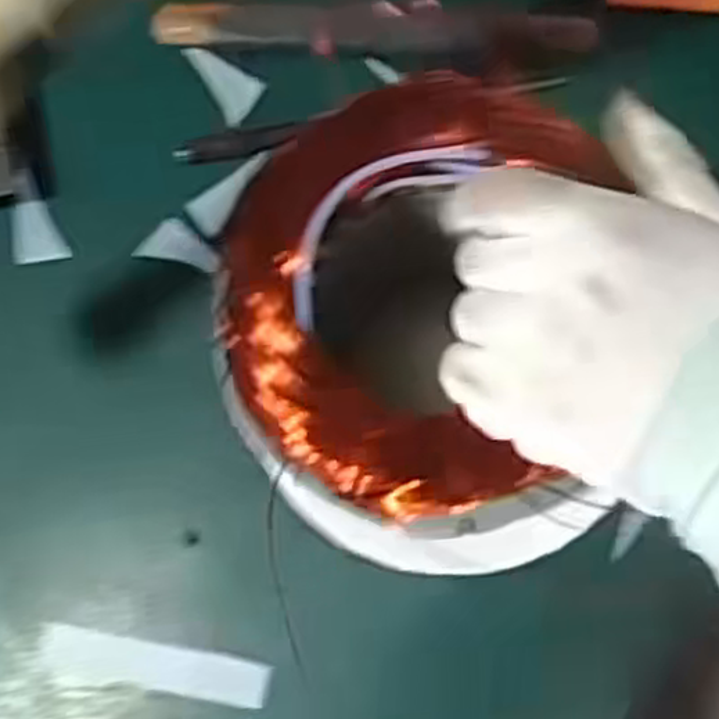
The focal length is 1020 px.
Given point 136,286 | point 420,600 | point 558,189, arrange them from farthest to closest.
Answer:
point 136,286
point 420,600
point 558,189

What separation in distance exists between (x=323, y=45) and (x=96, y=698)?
35.6cm

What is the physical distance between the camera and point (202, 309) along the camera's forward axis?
1.766ft

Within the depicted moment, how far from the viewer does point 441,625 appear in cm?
49.3

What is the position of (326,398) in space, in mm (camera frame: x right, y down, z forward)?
(-10, 12, 331)

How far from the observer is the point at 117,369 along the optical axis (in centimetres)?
53.7

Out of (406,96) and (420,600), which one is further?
(420,600)

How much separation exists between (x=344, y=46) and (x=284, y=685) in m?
0.33

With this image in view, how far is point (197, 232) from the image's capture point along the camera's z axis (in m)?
0.54

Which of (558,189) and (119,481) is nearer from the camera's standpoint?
(558,189)

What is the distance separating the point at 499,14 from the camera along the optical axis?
540 millimetres

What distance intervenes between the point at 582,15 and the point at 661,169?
24.1 cm

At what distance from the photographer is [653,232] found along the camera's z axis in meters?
0.30

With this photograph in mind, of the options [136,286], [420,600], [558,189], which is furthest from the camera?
[136,286]

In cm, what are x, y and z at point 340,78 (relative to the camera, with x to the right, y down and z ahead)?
(-1.0, -15.6, 56.3)

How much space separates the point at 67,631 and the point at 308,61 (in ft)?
1.06

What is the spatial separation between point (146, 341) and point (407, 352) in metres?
0.14

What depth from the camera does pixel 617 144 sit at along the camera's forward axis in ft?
1.11

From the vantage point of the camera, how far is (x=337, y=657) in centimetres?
49.9

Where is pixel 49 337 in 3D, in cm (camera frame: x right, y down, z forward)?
(-16.0, -1.2, 53.9)

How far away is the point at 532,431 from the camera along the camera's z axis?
1.012ft

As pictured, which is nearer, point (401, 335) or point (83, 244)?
point (401, 335)

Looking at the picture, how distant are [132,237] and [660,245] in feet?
1.07
